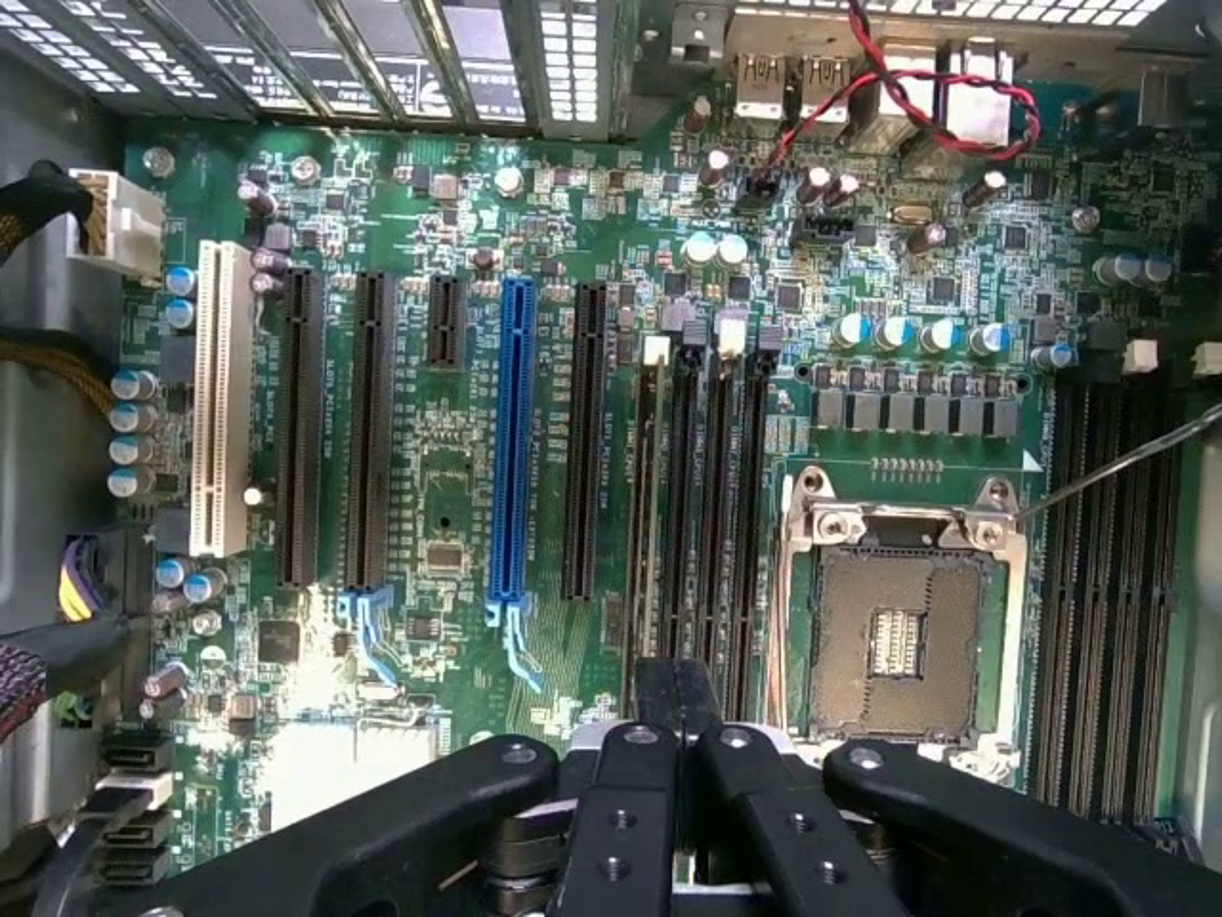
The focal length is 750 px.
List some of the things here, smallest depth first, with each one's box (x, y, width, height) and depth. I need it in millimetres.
- white PCI slot: [189, 241, 65, 317], 200 mm
- silver cylindrical capacitor: [109, 434, 46, 32], 204 mm
- silver cylindrical capacitor: [697, 149, 34, 38], 204 mm
- silver cylindrical capacitor: [109, 401, 49, 33], 204 mm
- silver cylindrical capacitor: [107, 466, 50, 33], 205 mm
- silver cylindrical capacitor: [237, 180, 40, 36], 205 mm
- black PCIe slot: [659, 340, 46, 317], 205 mm
- black PCIe slot: [275, 267, 50, 321], 206 mm
- silver cylindrical capacitor: [796, 166, 36, 40], 206 mm
- silver cylindrical capacitor: [962, 170, 46, 40], 206 mm
- black PCIe slot: [561, 283, 46, 317], 206 mm
- silver cylindrical capacitor: [823, 174, 38, 34], 206 mm
- silver cylindrical capacitor: [905, 222, 42, 32], 207 mm
- silver cylindrical capacitor: [183, 567, 44, 37], 208 mm
- black PCIe slot: [344, 271, 51, 319], 208 mm
- black RAM slot: [426, 275, 42, 96], 210 mm
- silver cylindrical capacitor: [143, 661, 46, 38], 211 mm
- blue PCIe slot: [485, 277, 55, 415], 211 mm
- silver cylindrical capacitor: [968, 323, 40, 34], 213 mm
- silver cylindrical capacitor: [1092, 252, 50, 35], 214 mm

